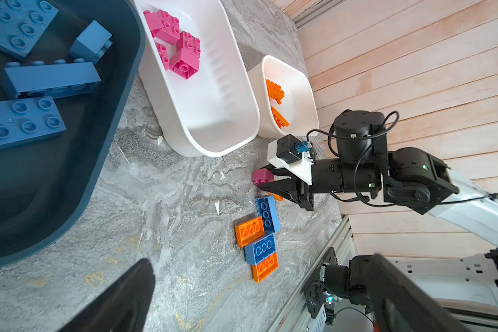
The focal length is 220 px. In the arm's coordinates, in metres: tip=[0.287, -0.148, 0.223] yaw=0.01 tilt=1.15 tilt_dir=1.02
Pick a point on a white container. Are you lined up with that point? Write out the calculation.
White container: at (206, 111)
Where the gripper would land if it went straight down: (94, 258)
Gap right in the picture ≈ 0.107 m
Gap up in the picture ≈ 0.207 m
Picture right, in the arm's axes = (cos(yaw), sin(yaw)) = (cos(0.01), sin(0.01)) = (1.000, 0.010)
Picture up, in the arm's axes = (-sin(yaw), cos(yaw)) = (-0.010, 1.000)
Move = gap right · picture right + gap up · picture up = 0.107 · (1.000, 0.010) + 0.207 · (-0.010, 1.000) = (0.105, 0.208) m
Goal = tip + move = (0.287, -0.148) + (0.105, 0.208) = (0.392, 0.060) m
Length of the move = √(0.105² + 0.208²) = 0.233 m
Lined up (within 0.02 m)? 0.233 ≥ 0.02, so no
